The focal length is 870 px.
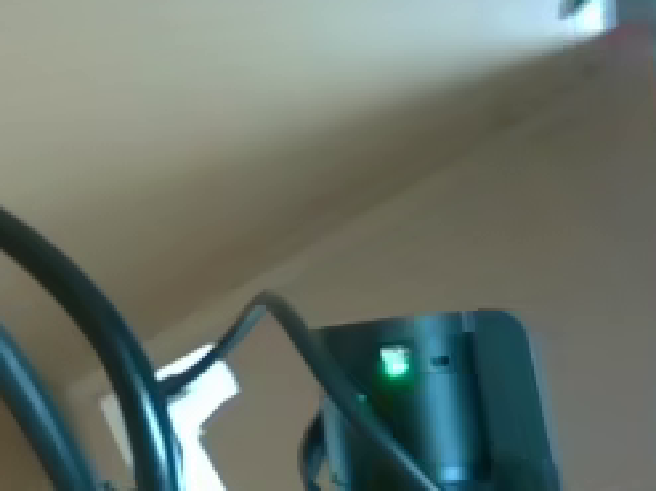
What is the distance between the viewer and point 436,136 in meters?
0.967

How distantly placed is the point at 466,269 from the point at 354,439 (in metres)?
0.720

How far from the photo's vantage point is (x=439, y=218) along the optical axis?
1.010 meters

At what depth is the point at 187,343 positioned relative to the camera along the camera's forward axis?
3.418ft

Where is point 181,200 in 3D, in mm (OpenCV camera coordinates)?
(-146, -45, 843)

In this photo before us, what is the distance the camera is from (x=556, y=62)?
3.154 ft

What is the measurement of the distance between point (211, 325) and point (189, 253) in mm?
137

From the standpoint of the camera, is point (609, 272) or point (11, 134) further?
point (609, 272)

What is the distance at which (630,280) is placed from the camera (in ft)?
3.096

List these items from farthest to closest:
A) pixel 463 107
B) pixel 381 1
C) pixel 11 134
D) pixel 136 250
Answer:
pixel 463 107 > pixel 136 250 > pixel 381 1 > pixel 11 134

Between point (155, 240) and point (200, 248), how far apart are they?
0.070m

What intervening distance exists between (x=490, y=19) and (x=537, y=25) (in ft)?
0.232

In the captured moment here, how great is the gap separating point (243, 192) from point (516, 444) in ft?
2.075

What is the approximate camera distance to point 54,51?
2.000 ft

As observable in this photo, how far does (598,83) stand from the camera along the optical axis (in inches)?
39.47

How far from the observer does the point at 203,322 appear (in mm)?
1041

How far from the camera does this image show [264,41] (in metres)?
0.709

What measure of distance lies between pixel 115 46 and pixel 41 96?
7.0 centimetres

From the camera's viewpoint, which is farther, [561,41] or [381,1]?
[561,41]

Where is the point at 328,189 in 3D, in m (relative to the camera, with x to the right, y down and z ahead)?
(-0.005, -0.060, 0.956)

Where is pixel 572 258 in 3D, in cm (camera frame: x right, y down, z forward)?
(24.3, 1.5, 96.3)

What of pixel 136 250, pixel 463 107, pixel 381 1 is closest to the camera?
pixel 381 1

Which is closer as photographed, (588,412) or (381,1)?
(381,1)
